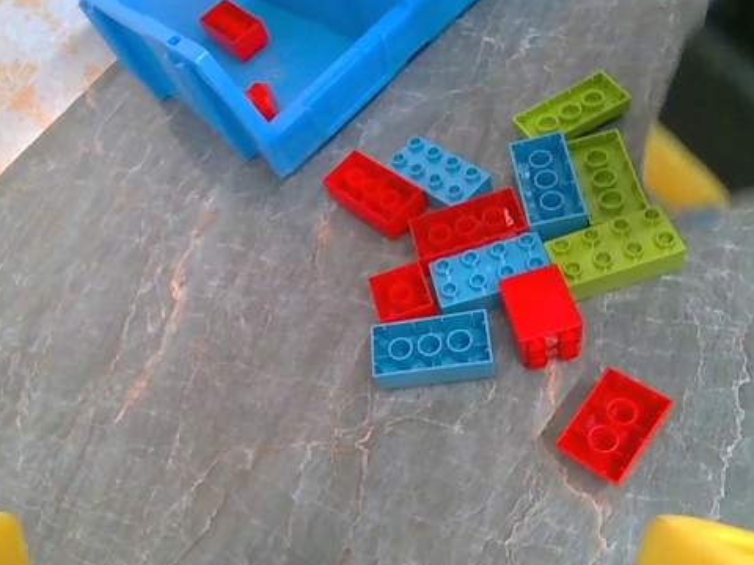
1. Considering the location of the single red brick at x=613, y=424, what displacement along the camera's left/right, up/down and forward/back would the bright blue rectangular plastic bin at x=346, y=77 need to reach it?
right 11.8 cm, down 21.0 cm, back 13.1 cm
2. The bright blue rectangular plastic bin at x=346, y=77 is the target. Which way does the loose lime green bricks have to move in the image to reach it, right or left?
left
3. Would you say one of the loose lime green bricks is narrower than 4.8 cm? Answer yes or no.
yes
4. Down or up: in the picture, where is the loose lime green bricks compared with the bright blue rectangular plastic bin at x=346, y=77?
down
